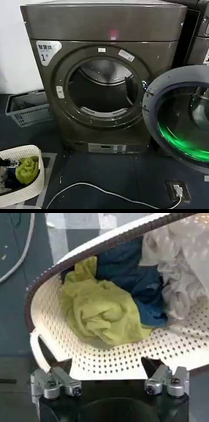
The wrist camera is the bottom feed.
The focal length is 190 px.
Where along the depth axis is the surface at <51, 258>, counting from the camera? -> The depth is 54.7 cm.
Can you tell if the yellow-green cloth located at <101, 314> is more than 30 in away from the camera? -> no
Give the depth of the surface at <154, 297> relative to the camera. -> It's 47.8 cm away.
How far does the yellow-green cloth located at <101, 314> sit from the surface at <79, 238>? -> About 23.8 cm apart.
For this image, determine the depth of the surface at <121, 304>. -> It's about 44.4 cm away.
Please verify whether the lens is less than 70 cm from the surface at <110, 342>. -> yes
